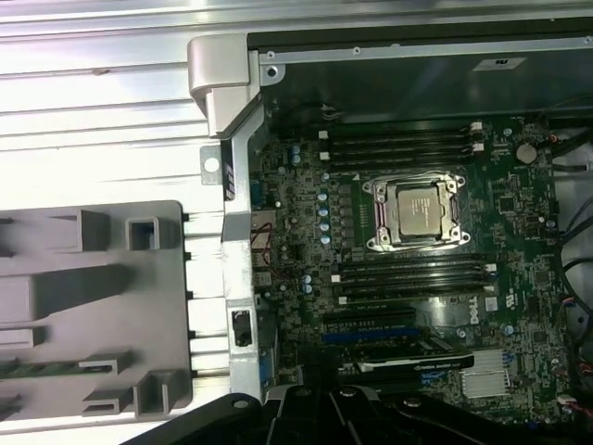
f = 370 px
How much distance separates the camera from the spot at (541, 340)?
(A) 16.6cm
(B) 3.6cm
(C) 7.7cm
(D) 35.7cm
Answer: D
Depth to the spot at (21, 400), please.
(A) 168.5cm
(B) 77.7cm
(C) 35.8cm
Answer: C
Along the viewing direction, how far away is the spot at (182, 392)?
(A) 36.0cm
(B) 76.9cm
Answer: A
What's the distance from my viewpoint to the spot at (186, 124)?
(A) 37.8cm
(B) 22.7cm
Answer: A
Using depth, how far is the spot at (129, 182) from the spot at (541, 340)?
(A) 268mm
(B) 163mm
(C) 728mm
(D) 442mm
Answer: D
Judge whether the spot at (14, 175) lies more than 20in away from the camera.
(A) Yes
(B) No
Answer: B
